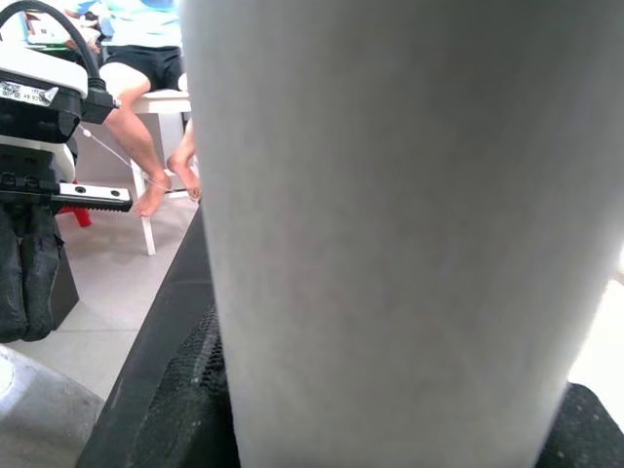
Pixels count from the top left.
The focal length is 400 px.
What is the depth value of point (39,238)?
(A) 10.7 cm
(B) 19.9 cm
B

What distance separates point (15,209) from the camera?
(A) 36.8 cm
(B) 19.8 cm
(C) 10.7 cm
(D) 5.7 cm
B

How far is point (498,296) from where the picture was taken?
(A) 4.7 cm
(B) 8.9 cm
A

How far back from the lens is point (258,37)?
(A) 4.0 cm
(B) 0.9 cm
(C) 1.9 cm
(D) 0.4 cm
A

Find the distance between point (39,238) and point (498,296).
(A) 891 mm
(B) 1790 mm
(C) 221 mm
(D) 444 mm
C

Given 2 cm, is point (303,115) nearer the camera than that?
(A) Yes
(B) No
B

